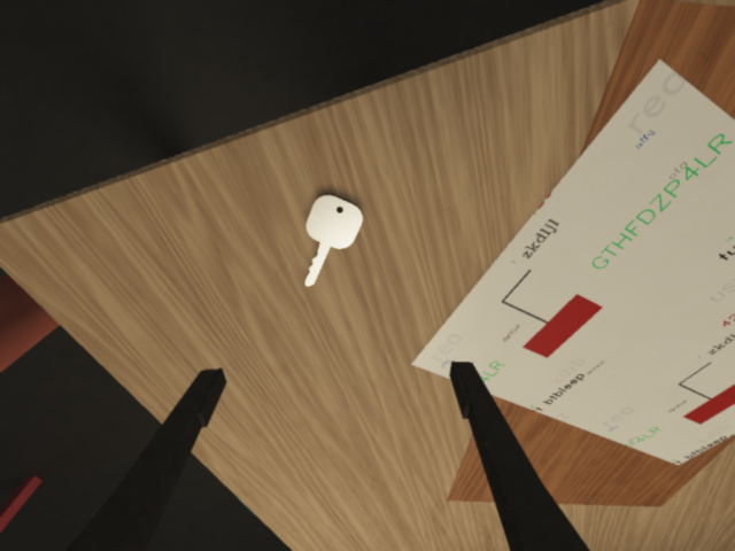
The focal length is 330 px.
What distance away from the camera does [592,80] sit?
148mm

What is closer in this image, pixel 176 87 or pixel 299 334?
pixel 299 334

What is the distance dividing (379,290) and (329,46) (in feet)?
2.568

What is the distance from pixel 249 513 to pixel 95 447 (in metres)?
0.916

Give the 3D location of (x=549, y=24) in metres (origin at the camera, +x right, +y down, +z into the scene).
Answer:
(0.077, -0.106, 0.139)

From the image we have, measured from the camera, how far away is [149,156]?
2.907ft

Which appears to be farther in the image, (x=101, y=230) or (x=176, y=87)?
(x=176, y=87)

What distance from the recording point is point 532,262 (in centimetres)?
19.6

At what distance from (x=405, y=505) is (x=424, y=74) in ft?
1.292

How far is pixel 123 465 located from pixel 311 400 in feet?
6.669

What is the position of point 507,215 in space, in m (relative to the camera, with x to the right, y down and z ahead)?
(0.077, -0.033, 0.181)

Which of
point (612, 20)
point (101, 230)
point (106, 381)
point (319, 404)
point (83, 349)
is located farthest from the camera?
point (106, 381)

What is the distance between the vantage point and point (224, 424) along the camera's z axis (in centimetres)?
27.6

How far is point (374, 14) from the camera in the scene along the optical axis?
0.731 meters

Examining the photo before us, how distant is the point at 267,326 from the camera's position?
221mm

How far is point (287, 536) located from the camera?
0.387 m

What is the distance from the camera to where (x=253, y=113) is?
83.3 centimetres
